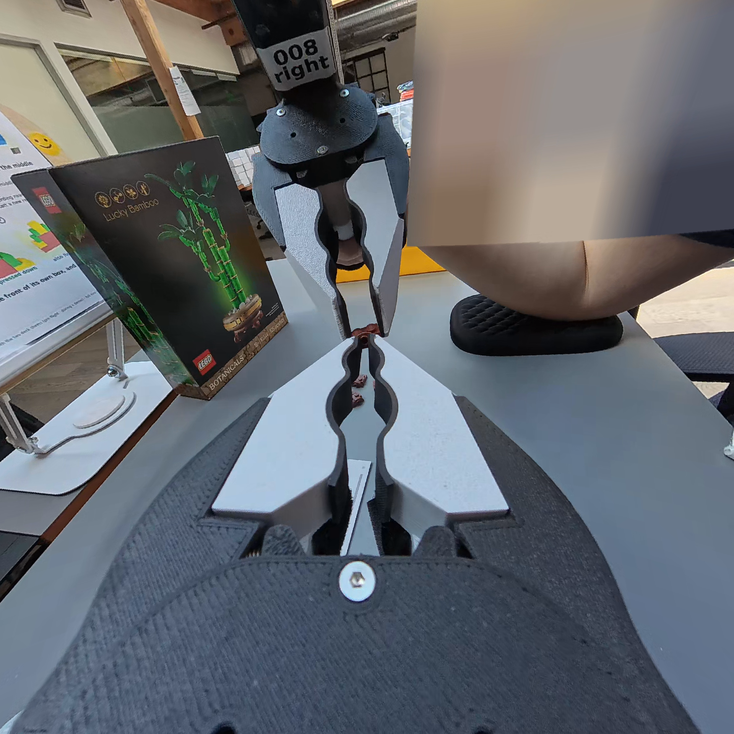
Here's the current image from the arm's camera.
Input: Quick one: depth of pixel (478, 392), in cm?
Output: 32.3 cm
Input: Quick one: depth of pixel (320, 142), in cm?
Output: 18.0 cm
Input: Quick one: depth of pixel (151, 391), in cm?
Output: 44.2 cm
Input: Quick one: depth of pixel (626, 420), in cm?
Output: 26.6 cm
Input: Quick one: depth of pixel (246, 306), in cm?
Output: 43.5 cm
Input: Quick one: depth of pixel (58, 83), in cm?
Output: 363.2 cm
